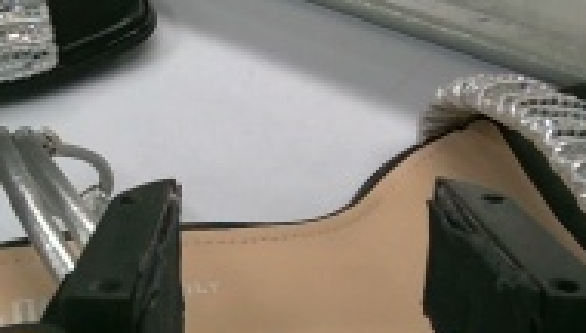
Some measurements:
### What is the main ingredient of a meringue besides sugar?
Egg whites

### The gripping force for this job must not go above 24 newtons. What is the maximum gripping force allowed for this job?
The maximum gripping force is 24 newtons.

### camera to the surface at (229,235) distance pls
From the lens, the surface at (229,235) is about 17.1 cm away.

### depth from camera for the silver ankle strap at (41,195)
The silver ankle strap at (41,195) sits 13.1 cm from the camera.

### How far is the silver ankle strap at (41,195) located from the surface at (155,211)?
Straight-line distance, the silver ankle strap at (41,195) to the surface at (155,211): 4.9 cm.

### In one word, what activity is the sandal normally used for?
Walking

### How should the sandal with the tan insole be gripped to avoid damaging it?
Grip the sole gently and avoid pulling on the silver straps.

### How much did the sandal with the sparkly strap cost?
Can't tell from the photo.

